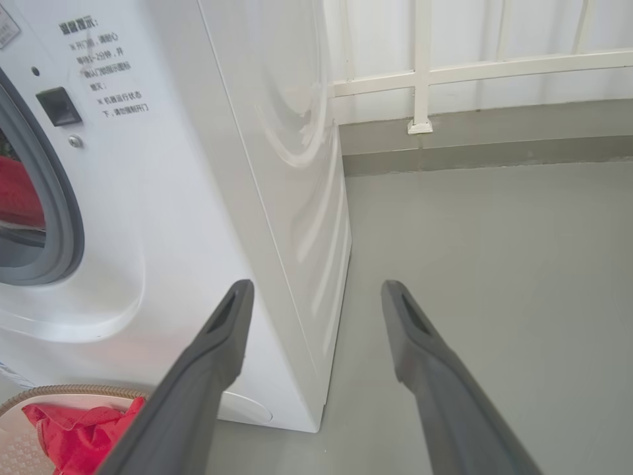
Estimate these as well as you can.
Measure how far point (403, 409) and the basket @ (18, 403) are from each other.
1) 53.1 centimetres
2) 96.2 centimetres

1) 53.1 centimetres

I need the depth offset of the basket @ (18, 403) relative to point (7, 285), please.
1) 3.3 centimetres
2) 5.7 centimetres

2) 5.7 centimetres

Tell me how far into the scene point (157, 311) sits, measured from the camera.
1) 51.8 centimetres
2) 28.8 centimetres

2) 28.8 centimetres

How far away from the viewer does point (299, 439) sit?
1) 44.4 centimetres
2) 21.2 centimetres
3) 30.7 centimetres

1) 44.4 centimetres

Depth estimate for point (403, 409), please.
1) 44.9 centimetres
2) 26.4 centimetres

1) 44.9 centimetres

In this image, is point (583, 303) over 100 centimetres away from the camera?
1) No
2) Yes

1) No

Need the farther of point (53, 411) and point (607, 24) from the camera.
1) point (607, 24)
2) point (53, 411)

1) point (607, 24)

